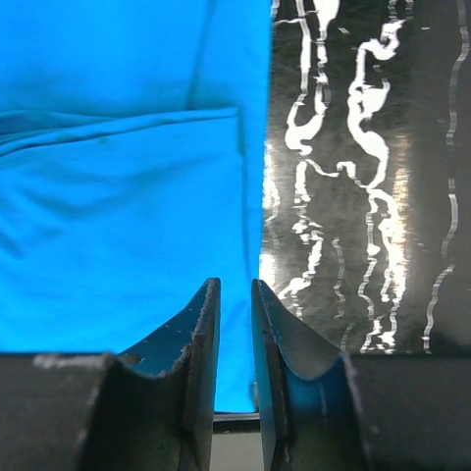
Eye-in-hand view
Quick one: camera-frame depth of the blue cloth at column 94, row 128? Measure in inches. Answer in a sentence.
Relative to the camera, the blue cloth sits at a depth of 8.9 inches.

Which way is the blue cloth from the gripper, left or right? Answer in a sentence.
The lateral correction needed for the blue cloth is to the left.

